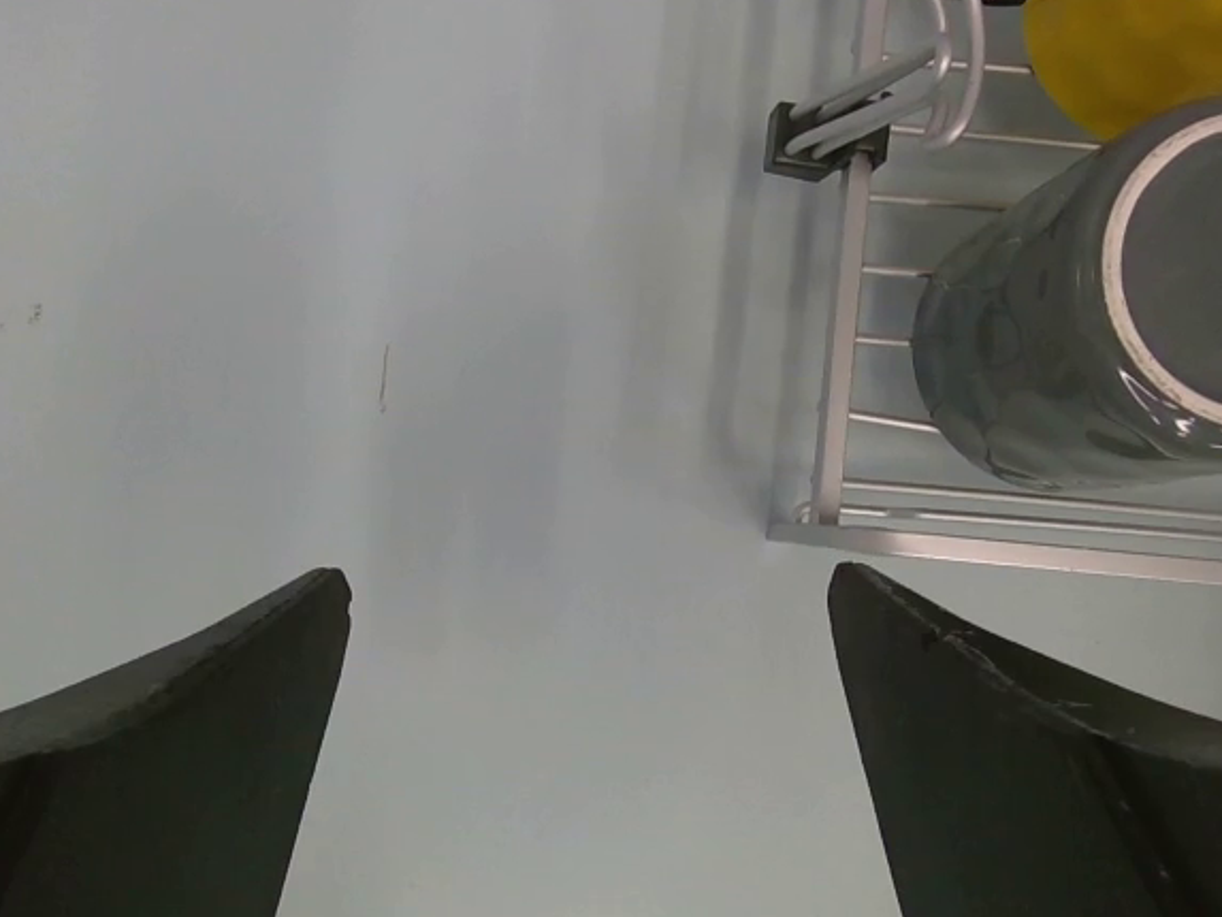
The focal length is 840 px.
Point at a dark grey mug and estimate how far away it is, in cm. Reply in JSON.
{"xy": [1092, 335], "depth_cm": 18.2}
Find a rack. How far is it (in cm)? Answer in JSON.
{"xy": [894, 491], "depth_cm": 31.2}
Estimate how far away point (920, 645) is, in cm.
10.5
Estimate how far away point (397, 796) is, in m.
0.314
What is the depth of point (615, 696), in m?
0.313
